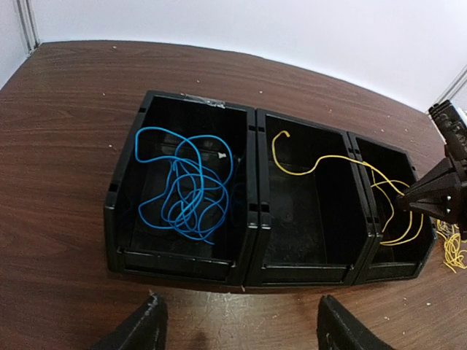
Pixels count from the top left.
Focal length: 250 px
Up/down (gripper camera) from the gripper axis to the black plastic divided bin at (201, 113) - Up
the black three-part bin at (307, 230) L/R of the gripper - Right
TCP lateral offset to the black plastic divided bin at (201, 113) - 4 centimeters left
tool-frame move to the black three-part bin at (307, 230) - 8 centimeters right, 9 centimeters down and 18 centimeters forward
